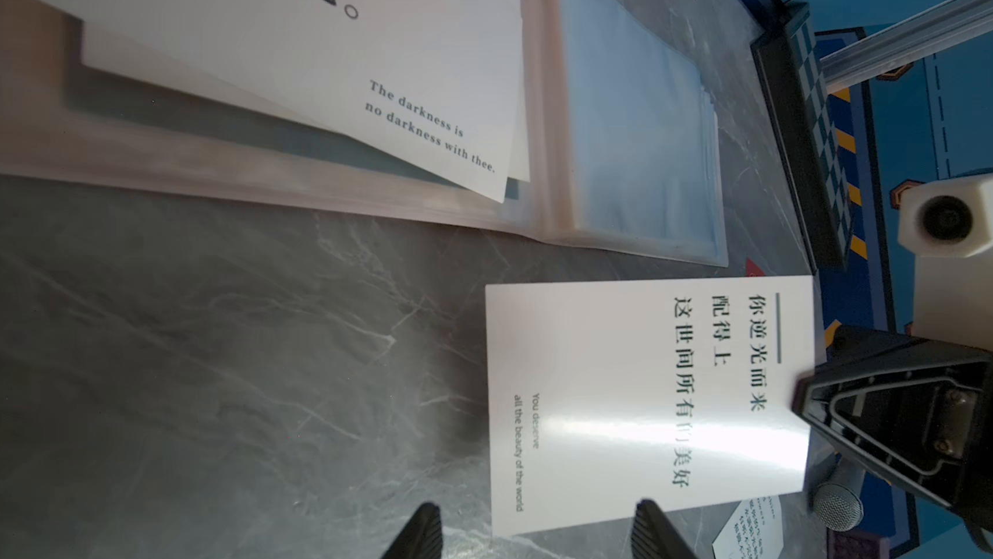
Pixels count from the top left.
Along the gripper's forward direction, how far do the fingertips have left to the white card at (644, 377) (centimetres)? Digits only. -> 6.4
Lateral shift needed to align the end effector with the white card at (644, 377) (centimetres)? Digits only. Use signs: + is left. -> -4.1
